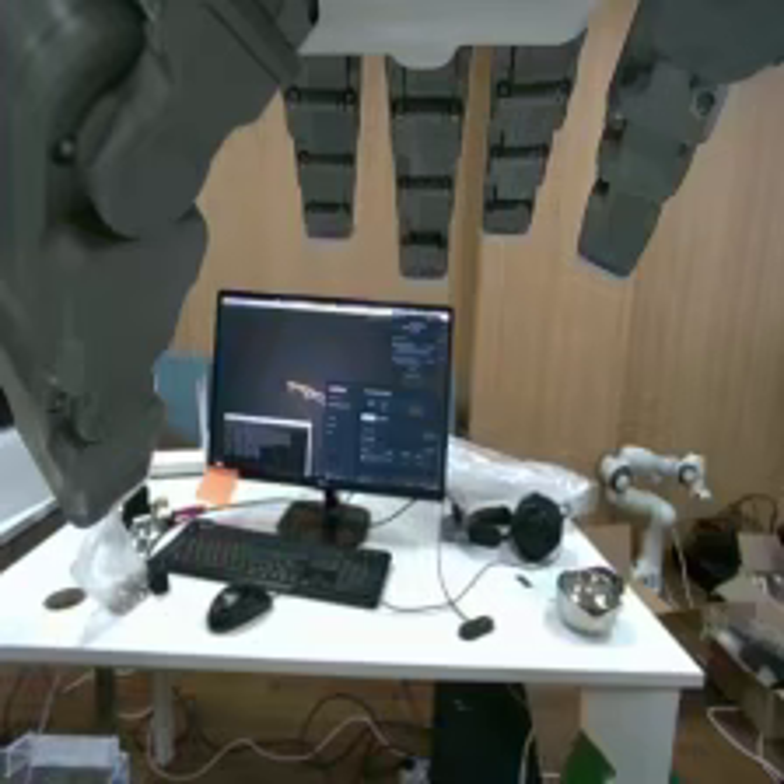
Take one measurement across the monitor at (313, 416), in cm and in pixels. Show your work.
True span ≈ 54.8 cm
Edges: (210, 409), (447, 427)
Span in the image = sqrt((447 - 210)^2 + (427 - 409)^2) = 238 px
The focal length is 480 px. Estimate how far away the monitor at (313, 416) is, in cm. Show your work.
Depth = focal length * true span / span in the image = 480 * 54.8 / 238 = 110.5 cm
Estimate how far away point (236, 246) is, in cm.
271.0
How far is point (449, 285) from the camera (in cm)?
279.7
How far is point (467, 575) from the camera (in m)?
0.969
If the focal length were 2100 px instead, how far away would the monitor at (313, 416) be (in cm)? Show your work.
Depth = focal length * true span / span in the image = 2100 * 54.8 / 238 = 483.5 cm
